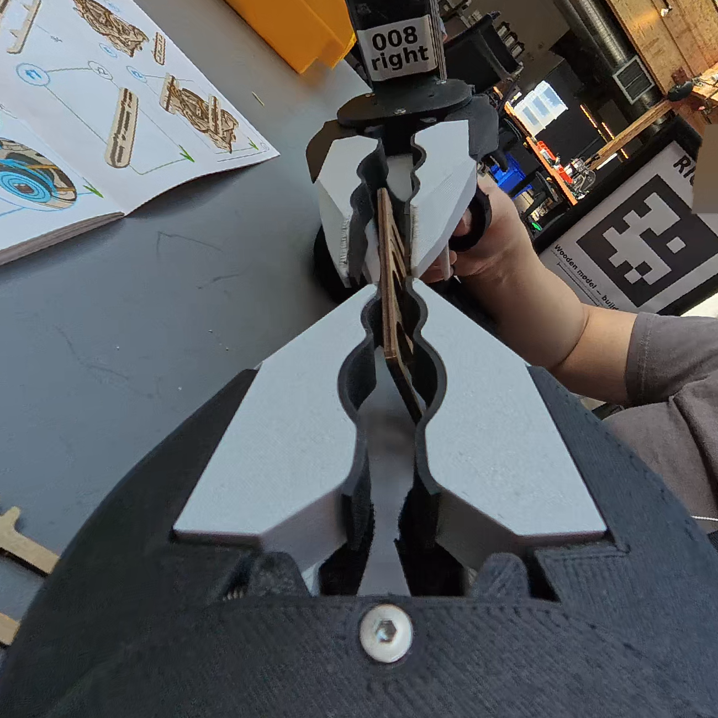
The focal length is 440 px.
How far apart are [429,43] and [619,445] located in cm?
23.6

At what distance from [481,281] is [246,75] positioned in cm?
24.3

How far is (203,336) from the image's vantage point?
180mm

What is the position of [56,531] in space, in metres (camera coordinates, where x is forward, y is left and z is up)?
(0.120, 0.072, -0.041)

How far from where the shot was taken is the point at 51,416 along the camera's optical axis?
5.19 inches

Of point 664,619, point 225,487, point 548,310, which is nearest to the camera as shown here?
point 664,619

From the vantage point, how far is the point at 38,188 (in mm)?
154

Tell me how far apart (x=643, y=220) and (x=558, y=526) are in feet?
2.486

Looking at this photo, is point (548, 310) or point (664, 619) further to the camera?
point (548, 310)

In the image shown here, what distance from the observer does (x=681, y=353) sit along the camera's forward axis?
0.370m

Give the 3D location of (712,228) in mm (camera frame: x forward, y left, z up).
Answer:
(602, -534, 197)

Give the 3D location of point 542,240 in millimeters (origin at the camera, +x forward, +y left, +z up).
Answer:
(728, -324, 209)

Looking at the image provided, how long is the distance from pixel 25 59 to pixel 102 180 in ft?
0.180

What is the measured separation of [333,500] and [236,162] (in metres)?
0.231

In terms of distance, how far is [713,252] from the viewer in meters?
0.613

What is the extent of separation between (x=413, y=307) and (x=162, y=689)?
91 millimetres

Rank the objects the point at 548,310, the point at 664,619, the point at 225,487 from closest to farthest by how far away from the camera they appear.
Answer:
the point at 664,619
the point at 225,487
the point at 548,310

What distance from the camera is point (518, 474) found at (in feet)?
0.237

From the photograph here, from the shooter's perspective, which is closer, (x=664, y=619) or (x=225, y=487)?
(x=664, y=619)

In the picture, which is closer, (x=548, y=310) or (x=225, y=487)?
(x=225, y=487)

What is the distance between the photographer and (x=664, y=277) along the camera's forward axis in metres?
0.660

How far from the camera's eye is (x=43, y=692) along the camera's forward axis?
56 mm

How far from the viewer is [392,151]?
227mm
